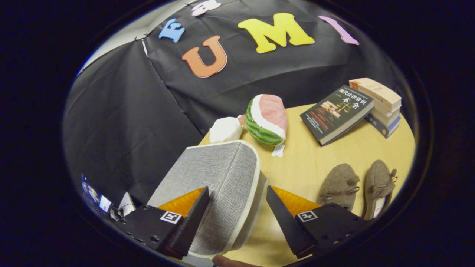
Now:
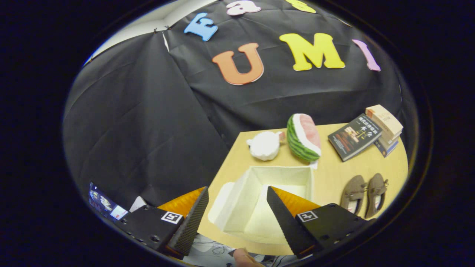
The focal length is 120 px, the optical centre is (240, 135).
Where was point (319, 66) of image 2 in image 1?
[284, 44]
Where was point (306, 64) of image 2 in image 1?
[270, 45]
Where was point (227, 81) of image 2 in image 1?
[196, 75]
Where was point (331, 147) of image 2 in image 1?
[305, 129]
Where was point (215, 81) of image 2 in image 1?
[186, 76]
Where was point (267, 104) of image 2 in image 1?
[235, 91]
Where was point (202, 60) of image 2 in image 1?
[174, 60]
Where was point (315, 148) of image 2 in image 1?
[275, 128]
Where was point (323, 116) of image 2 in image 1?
[299, 97]
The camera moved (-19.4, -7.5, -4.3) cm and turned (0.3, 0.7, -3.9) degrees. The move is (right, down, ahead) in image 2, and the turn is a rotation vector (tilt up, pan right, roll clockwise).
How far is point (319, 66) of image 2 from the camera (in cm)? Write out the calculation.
Match in image 1: (284, 44)
Lens distortion: too large to triangulate
Estimated depth ~ 45.8 cm
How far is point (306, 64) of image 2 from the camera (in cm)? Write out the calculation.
Match in image 1: (270, 45)
Lens distortion: too large to triangulate
Estimated depth ~ 49.0 cm
